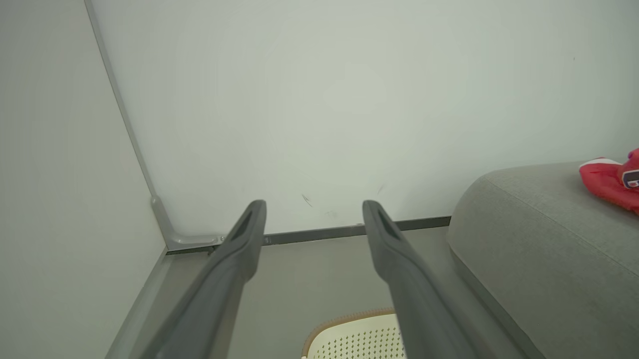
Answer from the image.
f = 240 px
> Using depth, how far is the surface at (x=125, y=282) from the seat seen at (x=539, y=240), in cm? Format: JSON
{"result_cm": 96.0}
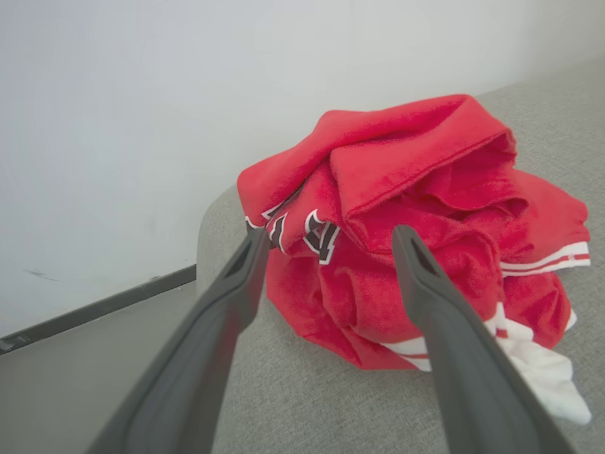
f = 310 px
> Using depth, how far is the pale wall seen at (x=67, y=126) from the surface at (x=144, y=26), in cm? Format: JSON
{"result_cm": 22.0}
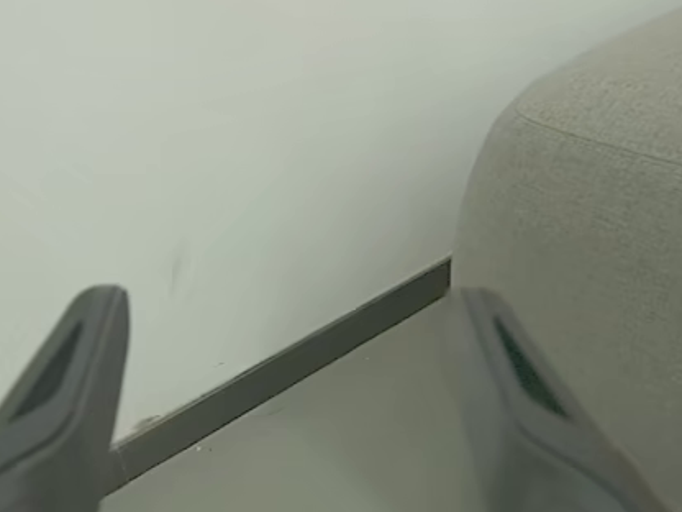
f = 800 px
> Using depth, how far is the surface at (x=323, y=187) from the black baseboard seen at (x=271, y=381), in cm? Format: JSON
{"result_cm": 21.7}
